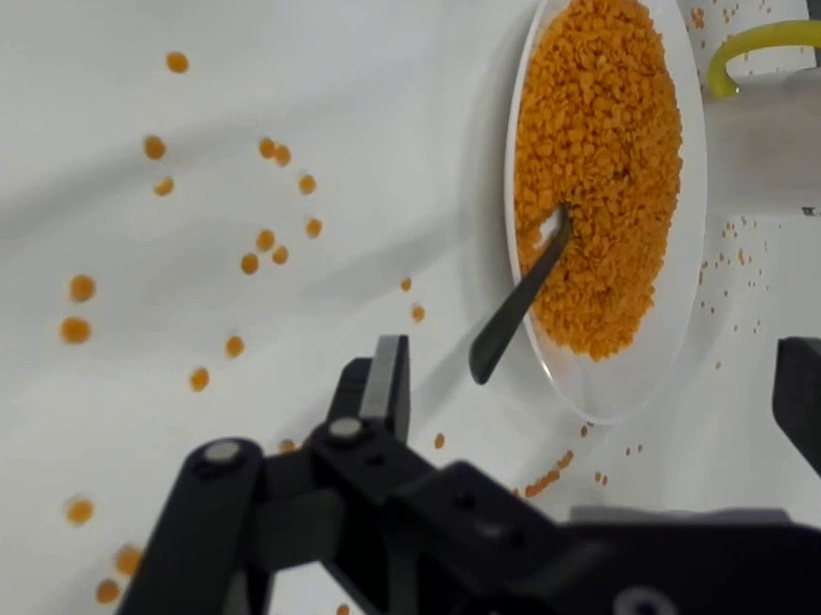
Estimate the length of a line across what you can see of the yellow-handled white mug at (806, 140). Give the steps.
True size ≈ 9.9 cm
Endpoints: (806, 20), (806, 215)
Size in pixels = 215 - 20 = 195 px
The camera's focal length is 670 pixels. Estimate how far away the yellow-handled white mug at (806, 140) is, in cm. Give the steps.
Distance = focal length · true size / size in pixels = 670 · 9.9 / 195 = 34.0 cm
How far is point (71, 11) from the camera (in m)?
0.118
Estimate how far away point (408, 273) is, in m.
0.191
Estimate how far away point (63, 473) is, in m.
0.121
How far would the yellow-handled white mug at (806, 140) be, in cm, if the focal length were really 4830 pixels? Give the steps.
Distance = focal length · true size / size in pixels = 4830 · 9.9 / 195 = 245.2 cm
